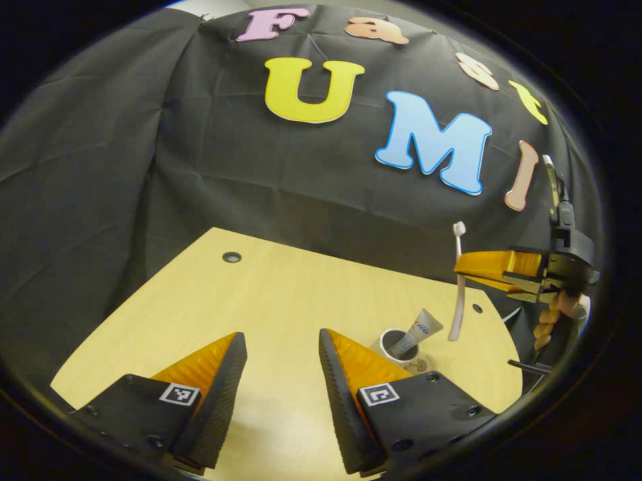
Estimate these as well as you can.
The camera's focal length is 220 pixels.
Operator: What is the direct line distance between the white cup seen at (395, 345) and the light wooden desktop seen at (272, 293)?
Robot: Straight line: 31.2 centimetres.
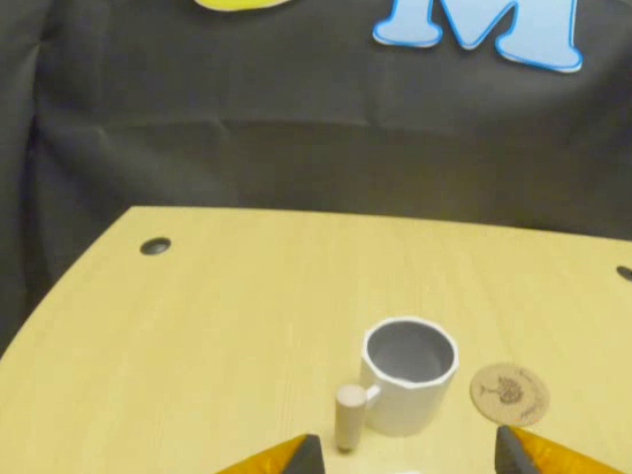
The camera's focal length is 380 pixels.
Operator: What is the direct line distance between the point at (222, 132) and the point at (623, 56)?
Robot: Straight line: 84.7 centimetres.
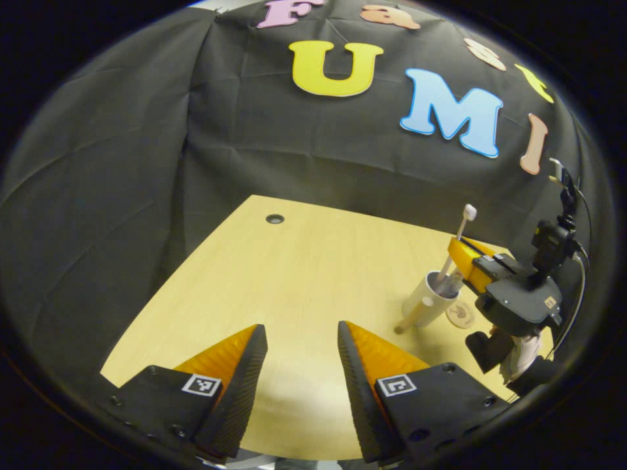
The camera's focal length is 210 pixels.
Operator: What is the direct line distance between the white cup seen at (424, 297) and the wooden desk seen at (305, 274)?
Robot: Straight line: 25.6 centimetres.
